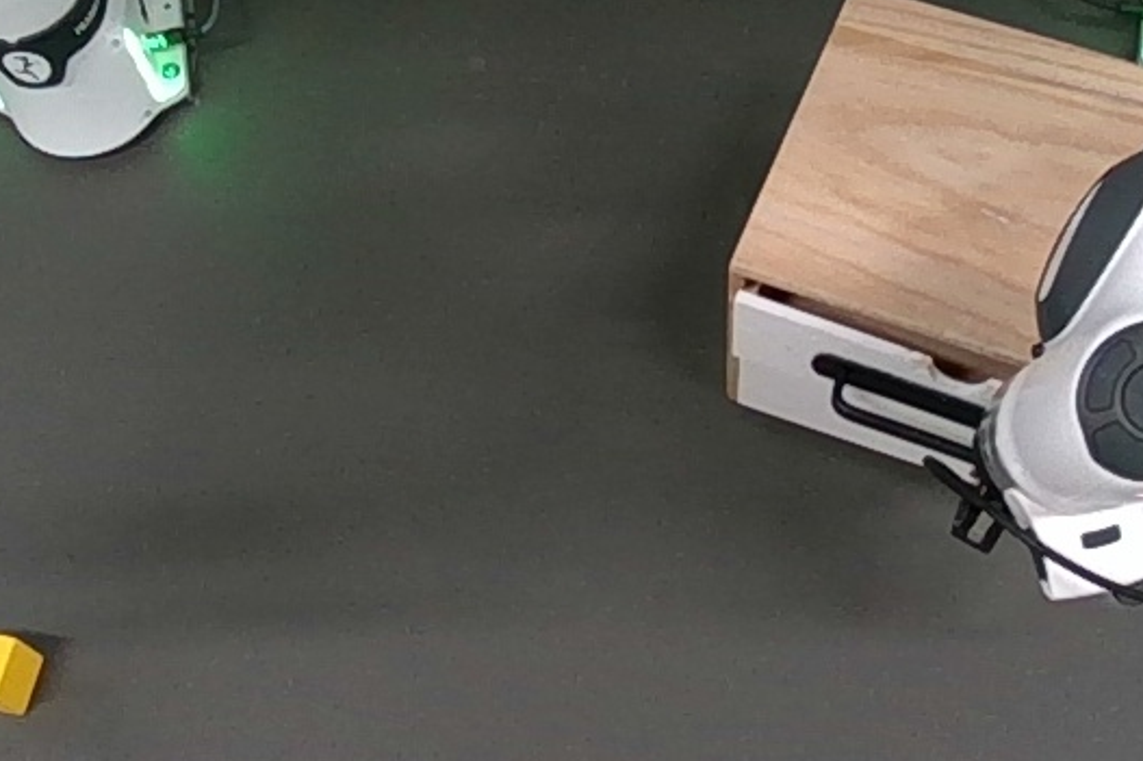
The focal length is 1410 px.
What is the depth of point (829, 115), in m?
1.00
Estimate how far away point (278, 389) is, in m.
1.18
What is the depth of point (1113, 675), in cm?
106.4
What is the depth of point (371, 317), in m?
1.20
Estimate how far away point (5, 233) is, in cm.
124.3
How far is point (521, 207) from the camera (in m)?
1.22
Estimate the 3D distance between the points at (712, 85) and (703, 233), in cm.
15.2
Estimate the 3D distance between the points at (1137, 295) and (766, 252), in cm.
37.4
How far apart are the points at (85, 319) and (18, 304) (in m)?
0.06
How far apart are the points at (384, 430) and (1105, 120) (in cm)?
59.6
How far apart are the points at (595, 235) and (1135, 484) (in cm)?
68.6
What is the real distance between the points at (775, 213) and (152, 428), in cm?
54.9
